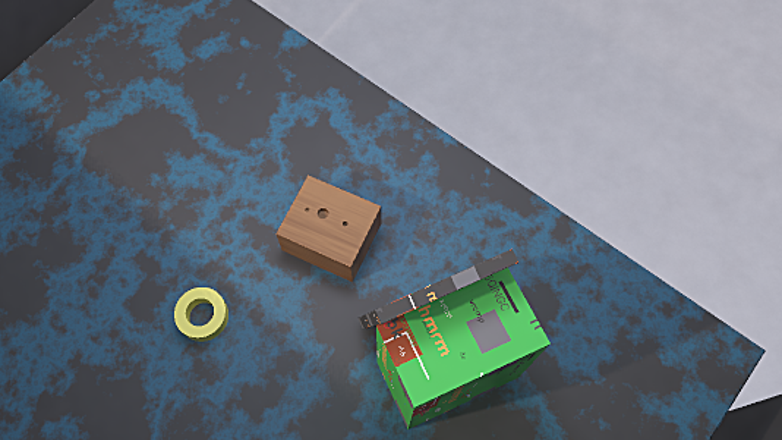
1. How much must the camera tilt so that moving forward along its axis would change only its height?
22°
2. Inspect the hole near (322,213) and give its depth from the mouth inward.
0.008 meters
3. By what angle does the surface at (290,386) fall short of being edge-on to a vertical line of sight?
90°
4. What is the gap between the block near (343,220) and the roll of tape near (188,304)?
0.088 meters
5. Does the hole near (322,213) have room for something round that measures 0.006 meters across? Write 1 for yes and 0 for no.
1
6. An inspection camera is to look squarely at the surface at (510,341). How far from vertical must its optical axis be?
0°
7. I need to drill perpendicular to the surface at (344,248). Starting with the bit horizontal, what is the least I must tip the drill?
90°
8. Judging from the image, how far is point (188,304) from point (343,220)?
0.197 meters
